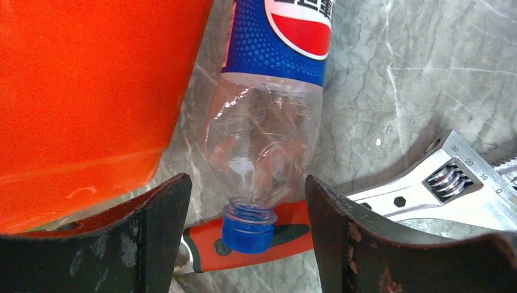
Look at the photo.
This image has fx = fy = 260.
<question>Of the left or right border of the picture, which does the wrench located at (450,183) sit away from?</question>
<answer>Left</answer>
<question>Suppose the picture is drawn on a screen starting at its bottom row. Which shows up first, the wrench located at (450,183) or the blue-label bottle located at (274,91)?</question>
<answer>The wrench</answer>
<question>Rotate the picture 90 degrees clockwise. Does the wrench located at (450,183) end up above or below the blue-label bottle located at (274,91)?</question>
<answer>Below</answer>
